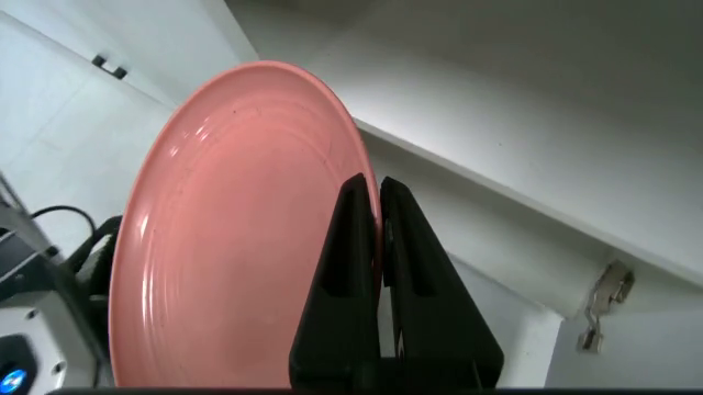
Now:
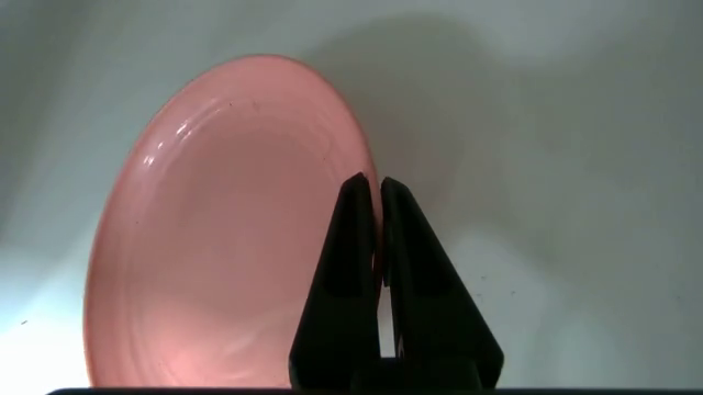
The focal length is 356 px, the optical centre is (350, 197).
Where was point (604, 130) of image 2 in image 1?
out of view
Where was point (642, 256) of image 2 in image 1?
out of view
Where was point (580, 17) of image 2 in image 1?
out of view
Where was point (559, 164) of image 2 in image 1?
out of view
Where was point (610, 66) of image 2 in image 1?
out of view
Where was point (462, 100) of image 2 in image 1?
out of view
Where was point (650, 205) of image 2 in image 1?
out of view
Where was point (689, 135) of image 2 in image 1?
out of view
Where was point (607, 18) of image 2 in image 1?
out of view
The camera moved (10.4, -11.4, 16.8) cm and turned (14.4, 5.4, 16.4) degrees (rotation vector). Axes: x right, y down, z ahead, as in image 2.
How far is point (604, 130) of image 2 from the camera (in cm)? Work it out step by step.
Match in image 1: out of view, so can't triangulate
Estimated depth ≈ 13.3 cm
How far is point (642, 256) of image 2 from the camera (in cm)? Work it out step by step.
Match in image 1: out of view, so can't triangulate
Estimated depth ≈ 11.2 cm
